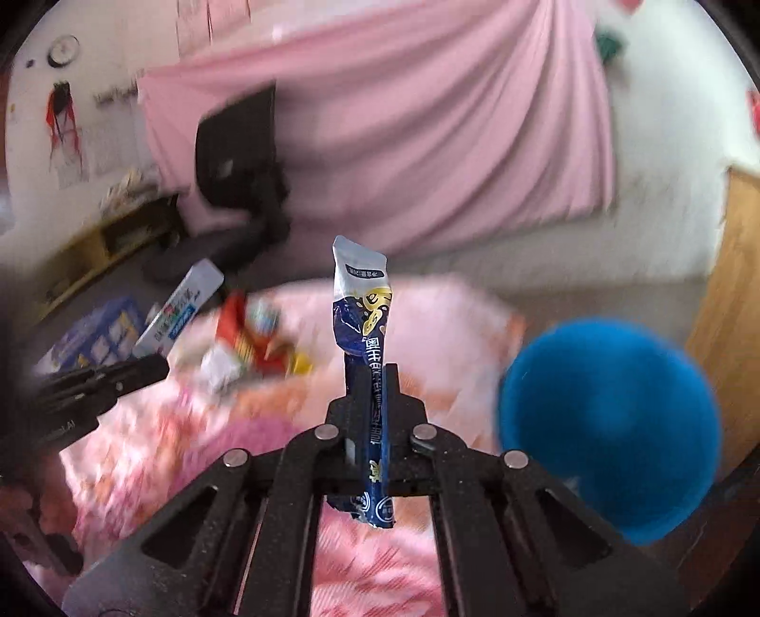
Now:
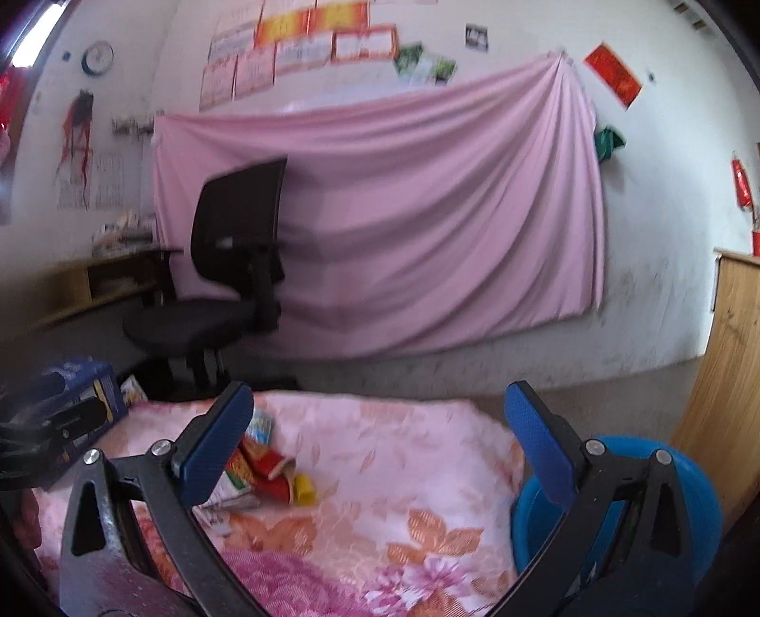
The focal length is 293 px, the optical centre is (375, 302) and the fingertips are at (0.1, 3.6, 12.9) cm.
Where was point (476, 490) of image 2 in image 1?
[456, 356]
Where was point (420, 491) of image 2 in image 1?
[402, 358]
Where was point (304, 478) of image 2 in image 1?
[302, 354]
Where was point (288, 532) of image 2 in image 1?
[283, 399]
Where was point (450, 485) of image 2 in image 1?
[431, 352]
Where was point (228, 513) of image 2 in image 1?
[237, 388]
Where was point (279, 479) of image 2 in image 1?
[279, 357]
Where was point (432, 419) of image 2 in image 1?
[422, 297]
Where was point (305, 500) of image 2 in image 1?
[300, 372]
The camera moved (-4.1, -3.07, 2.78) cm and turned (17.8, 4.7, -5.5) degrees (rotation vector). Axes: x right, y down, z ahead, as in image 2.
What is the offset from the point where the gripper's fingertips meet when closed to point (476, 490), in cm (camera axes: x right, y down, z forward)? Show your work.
Same point in image 1: (456, 356)
Lens distortion: too large to triangulate
Estimated depth ≈ 19.8 cm
Right of the camera ≈ 8.5 cm
Down from the camera ≈ 15.9 cm
Offset = (right, down, depth) - fingertips = (8.5, 15.9, 19.8) - (0.1, 3.6, 12.9) = (8.4, 12.3, 6.9) cm
Would closing now pinch that exact spot? no
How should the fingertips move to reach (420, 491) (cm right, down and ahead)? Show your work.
Same point in image 1: (402, 358)
Lens distortion: too large to triangulate
Estimated depth ≈ 20.6 cm
Right of the camera ≈ 3.8 cm
Down from the camera ≈ 15.8 cm
Offset = (right, down, depth) - fingertips = (3.8, 15.8, 20.6) - (0.1, 3.6, 12.9) = (3.7, 12.2, 7.7) cm
Would closing now pinch that exact spot? no
